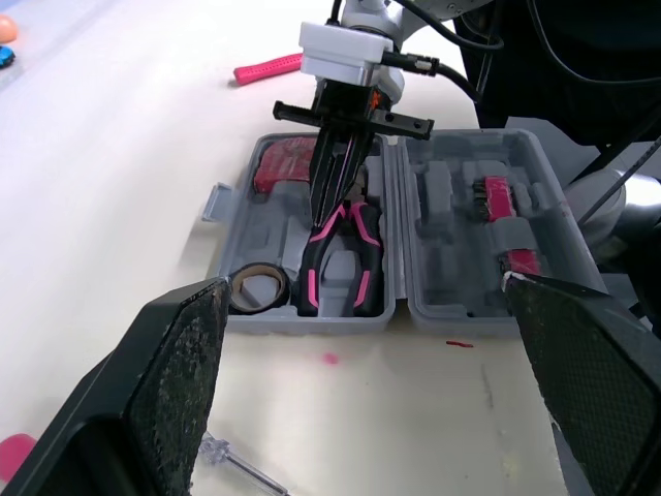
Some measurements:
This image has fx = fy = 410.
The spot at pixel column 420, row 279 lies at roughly 26.3 centimeters from the camera.
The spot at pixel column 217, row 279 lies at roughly 9.9 centimeters from the camera.
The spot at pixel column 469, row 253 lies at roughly 27.7 centimeters from the camera.
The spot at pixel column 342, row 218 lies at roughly 29.7 centimeters from the camera.
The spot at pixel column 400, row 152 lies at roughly 34.1 centimeters from the camera.
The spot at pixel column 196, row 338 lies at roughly 7.8 centimeters from the camera.
